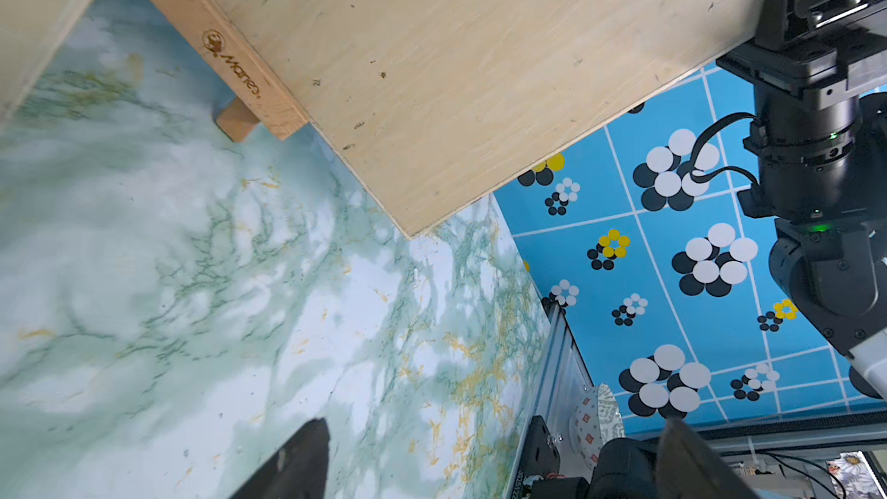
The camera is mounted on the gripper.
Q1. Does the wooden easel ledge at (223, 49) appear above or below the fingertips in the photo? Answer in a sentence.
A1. In the photo, the wooden easel ledge at (223, 49) is above the fingertips.

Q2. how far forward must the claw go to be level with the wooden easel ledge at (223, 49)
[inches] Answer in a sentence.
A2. The approach-axis offset between the TCP and the wooden easel ledge at (223, 49) is 6.8 inches.

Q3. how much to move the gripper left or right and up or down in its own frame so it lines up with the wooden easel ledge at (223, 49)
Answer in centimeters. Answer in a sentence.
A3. To center the wooden easel ledge at (223, 49) on the tool axis, the gripper moves 14.2 centimeters left and 6.1 centimeters up.

